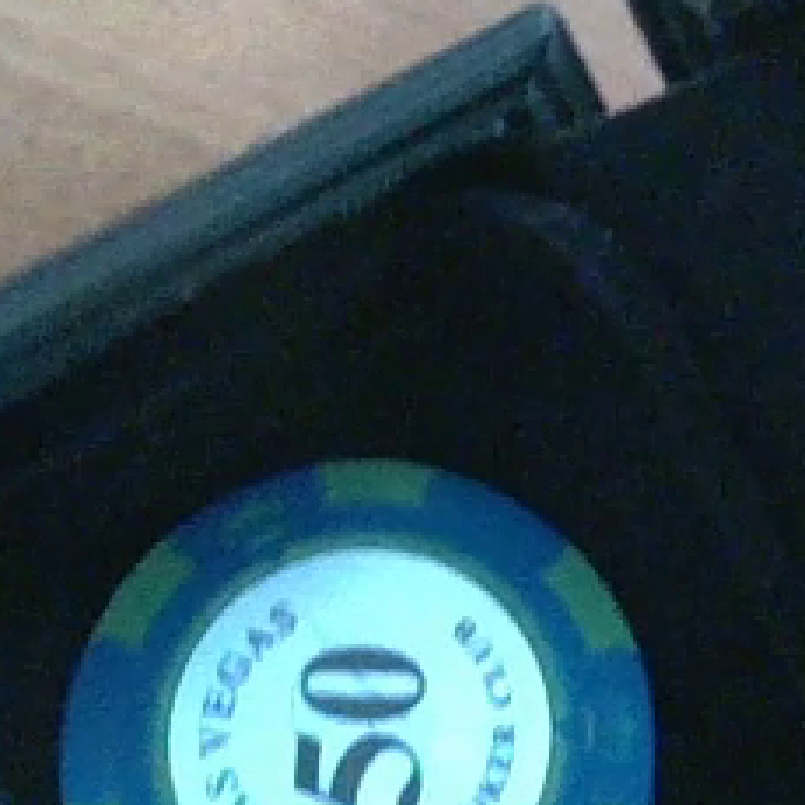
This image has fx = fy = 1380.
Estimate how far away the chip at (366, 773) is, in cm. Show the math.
Real size ≈ 3.9 cm
Edge pixels: (64, 773), (649, 773)
Apparent size = 649 − 64 = 585 px
Distance from the camera = focal length × real size / apparent size = 1380 × 3.9 / 585 = 9.2 cm
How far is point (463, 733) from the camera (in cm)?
9.2
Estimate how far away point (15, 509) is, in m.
0.100
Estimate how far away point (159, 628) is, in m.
0.093
